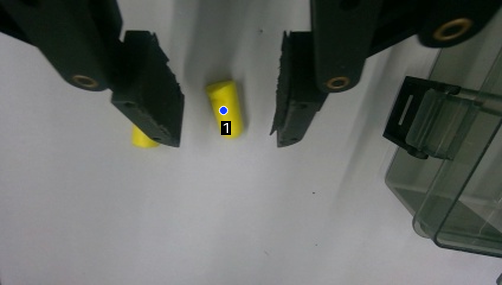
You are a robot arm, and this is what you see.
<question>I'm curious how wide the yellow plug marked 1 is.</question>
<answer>About 0.4 inches.</answer>
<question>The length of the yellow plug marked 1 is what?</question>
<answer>I'd say 1.0 inches.</answer>
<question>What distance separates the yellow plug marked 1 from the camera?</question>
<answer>I'd estimate 4.3 inches.</answer>
